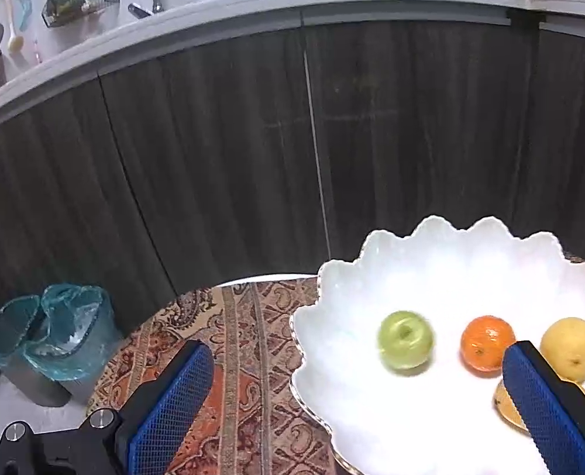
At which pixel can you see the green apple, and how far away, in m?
(405, 339), 0.265 m

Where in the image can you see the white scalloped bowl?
(456, 265)

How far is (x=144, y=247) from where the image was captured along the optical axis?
2.616 feet

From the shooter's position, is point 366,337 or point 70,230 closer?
point 366,337

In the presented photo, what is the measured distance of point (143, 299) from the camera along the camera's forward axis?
34.98 inches

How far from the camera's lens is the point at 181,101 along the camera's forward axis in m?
0.616

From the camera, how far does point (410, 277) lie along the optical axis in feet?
1.110

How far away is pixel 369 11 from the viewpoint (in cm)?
52.1

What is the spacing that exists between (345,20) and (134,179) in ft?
1.679

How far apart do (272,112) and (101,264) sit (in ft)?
1.881

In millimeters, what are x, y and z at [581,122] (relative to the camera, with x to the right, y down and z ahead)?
(462, -196, 427)

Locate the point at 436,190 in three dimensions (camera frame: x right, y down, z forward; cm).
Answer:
(30.3, -10.0, 71.4)

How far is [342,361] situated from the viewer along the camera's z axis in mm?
280

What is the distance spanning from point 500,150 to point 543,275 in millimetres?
475

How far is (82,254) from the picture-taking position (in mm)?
810

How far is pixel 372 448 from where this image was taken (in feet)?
0.680

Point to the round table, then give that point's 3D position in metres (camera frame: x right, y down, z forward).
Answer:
(257, 430), at (-0.034, 0.155, 0.263)

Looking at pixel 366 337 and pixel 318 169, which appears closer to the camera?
pixel 366 337

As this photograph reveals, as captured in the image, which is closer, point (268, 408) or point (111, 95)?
point (268, 408)

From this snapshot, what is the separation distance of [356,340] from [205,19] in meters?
0.545
